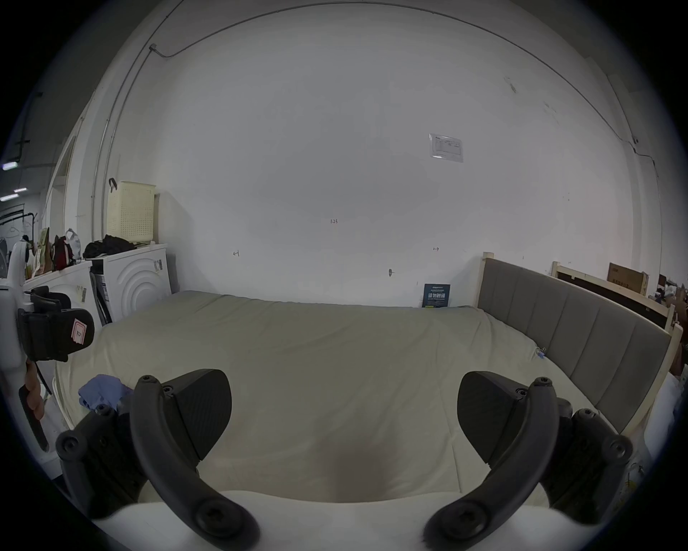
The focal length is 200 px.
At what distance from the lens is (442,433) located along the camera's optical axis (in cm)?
34.2

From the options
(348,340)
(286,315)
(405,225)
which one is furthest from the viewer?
(405,225)

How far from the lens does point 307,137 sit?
1.04 metres

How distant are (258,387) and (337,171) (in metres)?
1.11

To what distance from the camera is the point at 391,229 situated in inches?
44.73

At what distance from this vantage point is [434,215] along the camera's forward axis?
43.31 inches

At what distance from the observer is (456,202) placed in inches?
42.14

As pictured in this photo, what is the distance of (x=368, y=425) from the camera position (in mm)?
384

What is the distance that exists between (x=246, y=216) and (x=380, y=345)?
42.60 inches

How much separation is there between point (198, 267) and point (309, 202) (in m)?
0.96

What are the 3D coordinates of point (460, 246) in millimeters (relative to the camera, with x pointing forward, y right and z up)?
(1127, 725, 184)

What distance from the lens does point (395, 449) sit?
317 millimetres

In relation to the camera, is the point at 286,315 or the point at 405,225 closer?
the point at 286,315

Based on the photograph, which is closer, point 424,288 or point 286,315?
point 286,315

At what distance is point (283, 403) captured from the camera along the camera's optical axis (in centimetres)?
43.8

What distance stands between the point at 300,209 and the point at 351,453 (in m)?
1.15

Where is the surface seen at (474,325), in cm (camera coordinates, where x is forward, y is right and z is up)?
(83.6, 62.8, -23.8)

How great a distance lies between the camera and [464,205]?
42.12 inches

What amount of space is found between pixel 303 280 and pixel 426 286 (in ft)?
2.50

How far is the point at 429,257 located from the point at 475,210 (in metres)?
0.44

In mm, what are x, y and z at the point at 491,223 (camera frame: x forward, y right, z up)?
(1077, 966, 344)

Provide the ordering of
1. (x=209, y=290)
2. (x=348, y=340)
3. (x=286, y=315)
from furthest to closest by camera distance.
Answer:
(x=209, y=290) > (x=286, y=315) > (x=348, y=340)
